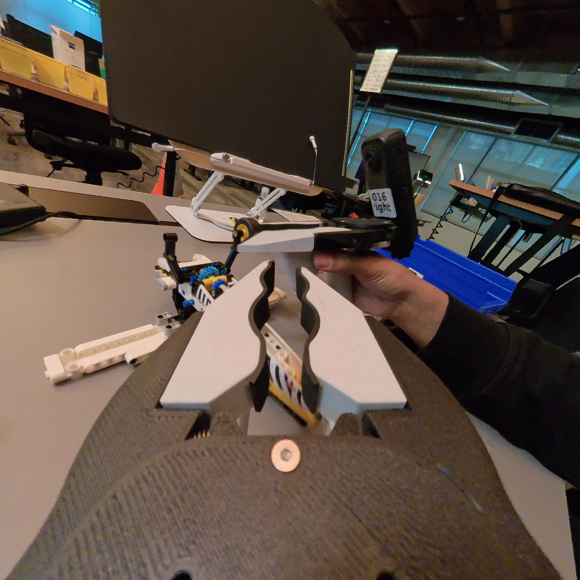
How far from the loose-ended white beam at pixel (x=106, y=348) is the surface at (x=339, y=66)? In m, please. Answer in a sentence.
Going straight from the surface at (x=339, y=66) to the loose-ended white beam at pixel (x=106, y=348) covers 0.64 m.
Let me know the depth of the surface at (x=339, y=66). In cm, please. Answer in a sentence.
From the viewpoint of this photo, the surface at (x=339, y=66) is 50 cm away.
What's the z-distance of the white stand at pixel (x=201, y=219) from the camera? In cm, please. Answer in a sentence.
The white stand at pixel (x=201, y=219) is at a depth of 50 cm.
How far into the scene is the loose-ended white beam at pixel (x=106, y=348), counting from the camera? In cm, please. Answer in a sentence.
The loose-ended white beam at pixel (x=106, y=348) is at a depth of 19 cm.
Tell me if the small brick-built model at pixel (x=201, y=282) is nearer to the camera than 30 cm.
yes
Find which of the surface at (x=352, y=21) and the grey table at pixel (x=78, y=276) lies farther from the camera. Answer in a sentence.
Looking at the surface at (x=352, y=21) and the grey table at pixel (x=78, y=276), the one further back is the surface at (x=352, y=21).
